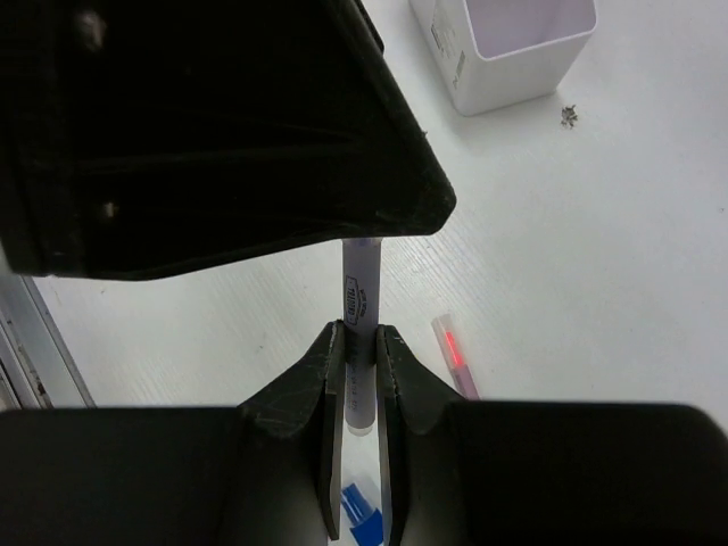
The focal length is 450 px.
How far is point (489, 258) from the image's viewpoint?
342 mm

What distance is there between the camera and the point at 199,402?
31.8 cm

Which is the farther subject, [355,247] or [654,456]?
[355,247]

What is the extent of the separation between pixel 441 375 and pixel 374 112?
26.6 centimetres

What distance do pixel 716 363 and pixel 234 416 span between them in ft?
1.282

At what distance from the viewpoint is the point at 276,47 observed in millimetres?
70

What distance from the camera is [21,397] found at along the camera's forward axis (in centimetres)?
32.1

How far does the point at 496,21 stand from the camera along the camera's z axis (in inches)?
14.25

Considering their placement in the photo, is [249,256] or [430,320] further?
[430,320]

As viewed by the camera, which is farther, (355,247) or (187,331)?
(187,331)

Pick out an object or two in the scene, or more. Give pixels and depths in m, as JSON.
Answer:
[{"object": "whitish translucent pen", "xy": [362, 286], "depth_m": 0.133}]

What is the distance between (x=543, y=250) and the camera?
0.343m

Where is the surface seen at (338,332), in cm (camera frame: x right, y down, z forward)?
(-0.6, 1.8, 13.3)

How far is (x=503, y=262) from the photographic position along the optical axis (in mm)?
341

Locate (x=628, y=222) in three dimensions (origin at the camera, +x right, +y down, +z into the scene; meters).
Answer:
(0.211, -0.038, 0.349)

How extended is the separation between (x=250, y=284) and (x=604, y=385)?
0.267 metres

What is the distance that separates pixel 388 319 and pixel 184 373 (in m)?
0.153

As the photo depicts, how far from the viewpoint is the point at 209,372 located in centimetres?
32.3
